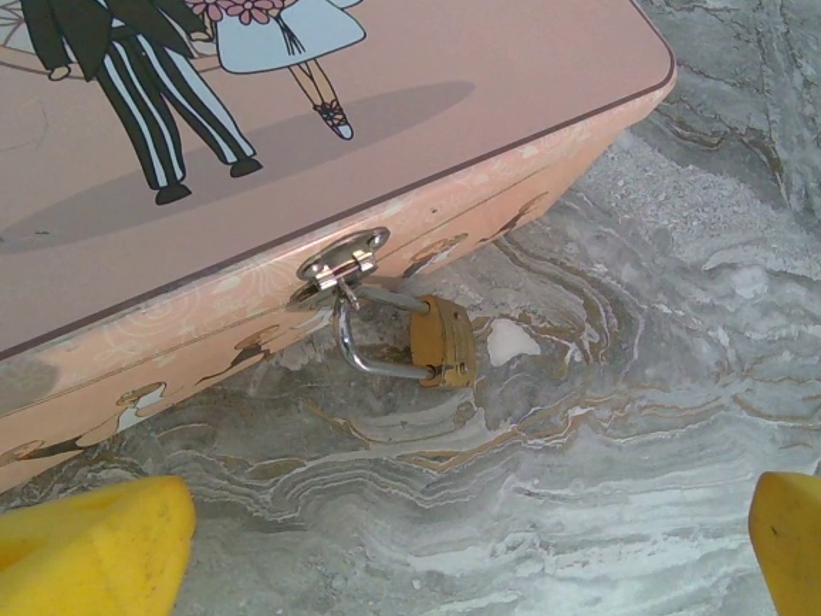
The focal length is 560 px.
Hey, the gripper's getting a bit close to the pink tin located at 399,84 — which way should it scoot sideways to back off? right
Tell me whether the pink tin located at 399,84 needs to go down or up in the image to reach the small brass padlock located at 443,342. down
